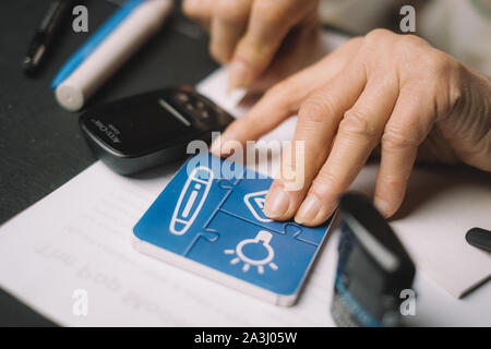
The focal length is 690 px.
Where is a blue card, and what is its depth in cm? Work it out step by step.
Location: (229, 230)
Opposite edges: (157, 197), (308, 269)
Size in the image = √((308 − 157)² + (269 − 197)²) = 167 px
Real size ≈ 8.7 cm
Depth = focal length × real size ÷ size in the image = 690 × 8.7 ÷ 167 = 35.9 cm
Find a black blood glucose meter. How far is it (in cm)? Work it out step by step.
Location: (151, 128)
Opposite edges: (87, 141), (226, 111)
Size in the image = √((226 − 87)² + (141 − 111)²) = 142 px
Real size ≈ 8.2 cm
Depth = focal length × real size ÷ size in the image = 690 × 8.2 ÷ 142 = 39.8 cm
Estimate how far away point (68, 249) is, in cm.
35.0
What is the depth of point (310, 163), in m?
0.39
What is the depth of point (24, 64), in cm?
46.2
